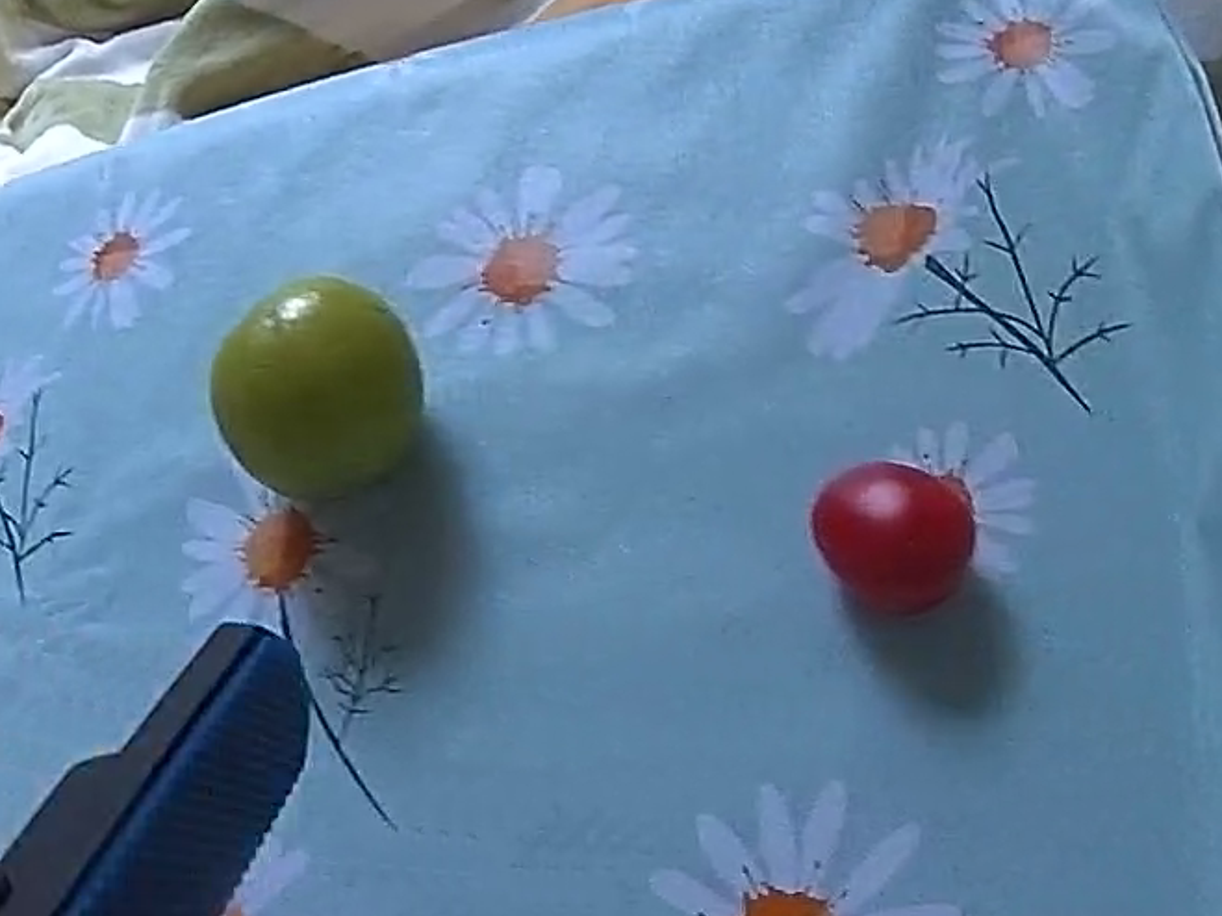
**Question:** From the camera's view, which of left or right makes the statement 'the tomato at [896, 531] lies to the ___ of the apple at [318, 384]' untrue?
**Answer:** left

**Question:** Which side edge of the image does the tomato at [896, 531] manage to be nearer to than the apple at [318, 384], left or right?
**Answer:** right

